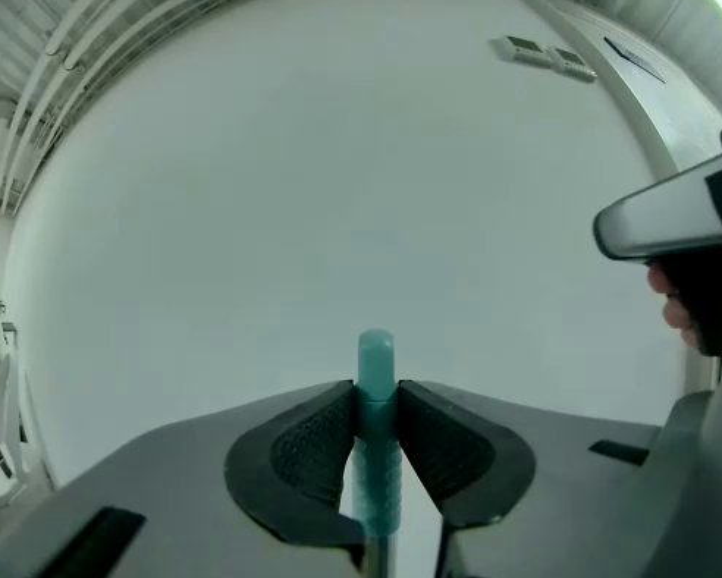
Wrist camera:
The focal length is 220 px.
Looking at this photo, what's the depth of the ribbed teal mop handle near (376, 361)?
10.5 cm.
